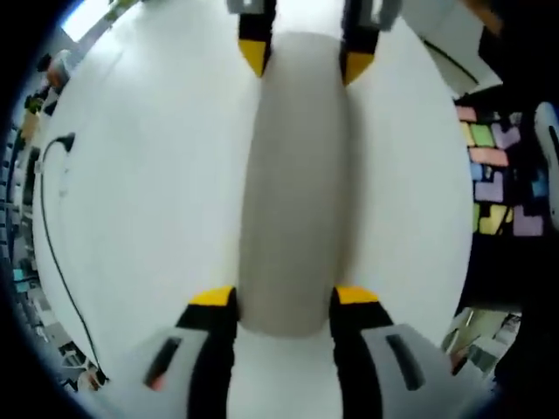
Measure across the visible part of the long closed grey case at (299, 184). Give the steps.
Physical span ≈ 5.6 cm
Edges: (246, 179), (346, 189)
Span in pixels = sqrt((346 - 246)^2 + (189 - 179)^2) = 100 px
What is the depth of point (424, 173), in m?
0.124
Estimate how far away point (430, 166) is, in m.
0.125
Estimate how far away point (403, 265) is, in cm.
12.0
